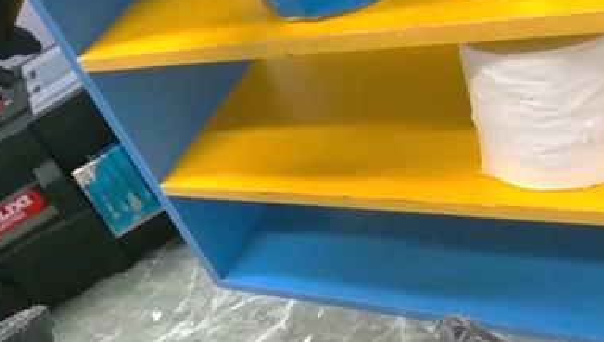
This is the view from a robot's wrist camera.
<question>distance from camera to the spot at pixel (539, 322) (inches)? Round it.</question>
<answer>20</answer>
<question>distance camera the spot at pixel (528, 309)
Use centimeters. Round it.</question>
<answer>53</answer>
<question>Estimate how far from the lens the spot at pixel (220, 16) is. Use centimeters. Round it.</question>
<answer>48</answer>
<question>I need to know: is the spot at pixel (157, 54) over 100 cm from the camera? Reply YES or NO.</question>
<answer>NO</answer>
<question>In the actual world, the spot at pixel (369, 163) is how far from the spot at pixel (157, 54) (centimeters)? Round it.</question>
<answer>17</answer>
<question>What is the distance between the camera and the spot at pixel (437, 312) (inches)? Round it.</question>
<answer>22</answer>
